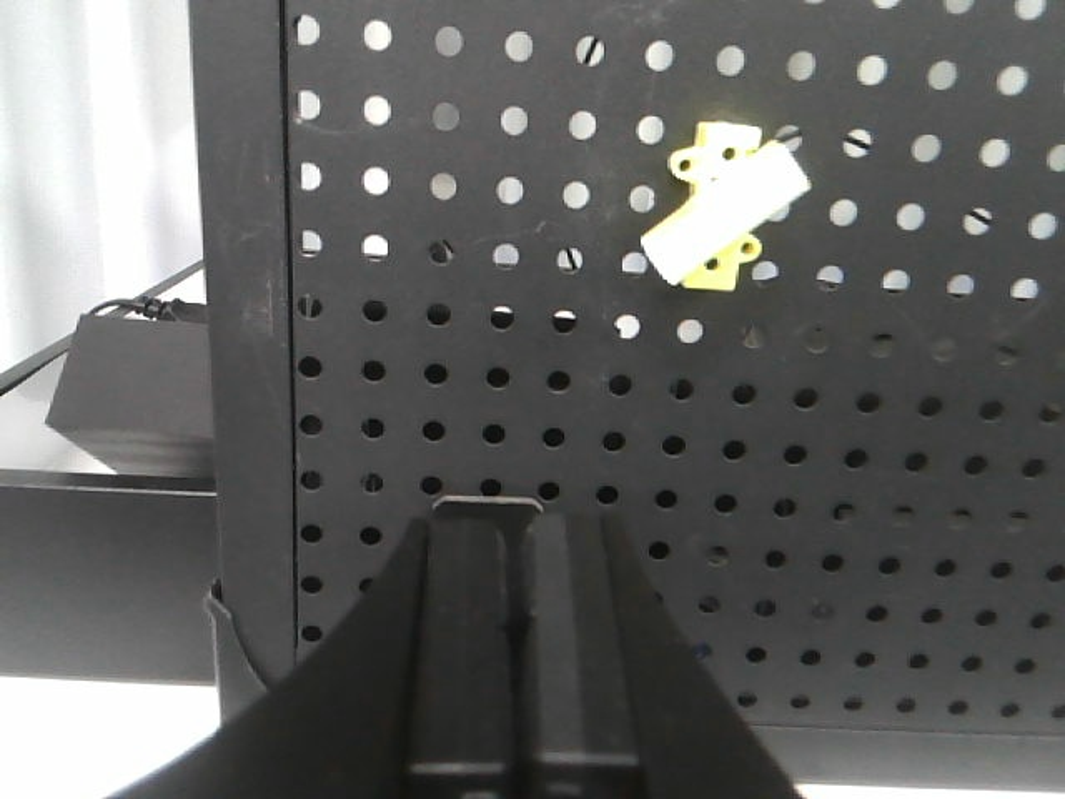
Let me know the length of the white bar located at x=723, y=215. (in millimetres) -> 36 millimetres.
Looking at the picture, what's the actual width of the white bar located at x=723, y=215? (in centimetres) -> 1.4 centimetres.
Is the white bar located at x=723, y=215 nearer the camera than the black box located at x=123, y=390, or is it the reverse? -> The white bar.
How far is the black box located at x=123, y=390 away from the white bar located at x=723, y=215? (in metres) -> 0.186 metres.
